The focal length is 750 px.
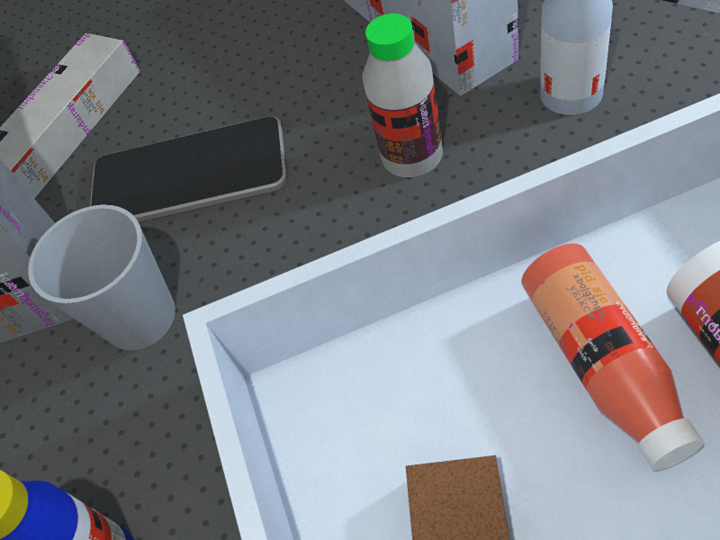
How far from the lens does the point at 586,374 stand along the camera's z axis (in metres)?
0.42

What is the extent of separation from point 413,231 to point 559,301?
0.307 ft

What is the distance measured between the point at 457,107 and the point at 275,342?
0.820 ft

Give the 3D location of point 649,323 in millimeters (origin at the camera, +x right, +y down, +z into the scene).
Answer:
(177, 33, 460)

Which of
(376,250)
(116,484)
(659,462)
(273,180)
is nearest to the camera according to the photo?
(659,462)

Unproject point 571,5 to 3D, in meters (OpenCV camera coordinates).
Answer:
(0.140, -0.175, 0.498)

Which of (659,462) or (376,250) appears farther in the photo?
(376,250)

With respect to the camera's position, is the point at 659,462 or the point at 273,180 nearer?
the point at 659,462

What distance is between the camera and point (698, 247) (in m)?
0.48

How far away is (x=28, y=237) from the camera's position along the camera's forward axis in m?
0.49

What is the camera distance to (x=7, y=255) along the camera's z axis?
480mm

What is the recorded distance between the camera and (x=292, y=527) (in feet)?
1.41

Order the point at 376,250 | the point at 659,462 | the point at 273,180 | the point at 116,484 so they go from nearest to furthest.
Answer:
the point at 659,462 < the point at 376,250 < the point at 116,484 < the point at 273,180

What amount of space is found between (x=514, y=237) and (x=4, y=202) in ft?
1.06

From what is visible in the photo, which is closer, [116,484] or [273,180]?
[116,484]

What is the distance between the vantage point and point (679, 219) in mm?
498

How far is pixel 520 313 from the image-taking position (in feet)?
1.58

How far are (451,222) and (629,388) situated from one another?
0.441ft

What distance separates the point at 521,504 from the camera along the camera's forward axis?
0.41m

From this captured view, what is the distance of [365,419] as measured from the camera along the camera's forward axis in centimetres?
45.9

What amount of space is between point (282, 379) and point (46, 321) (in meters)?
0.19

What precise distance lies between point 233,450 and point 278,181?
249 mm

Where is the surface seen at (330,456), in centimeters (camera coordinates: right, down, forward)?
(-1.8, 11.2, 45.0)
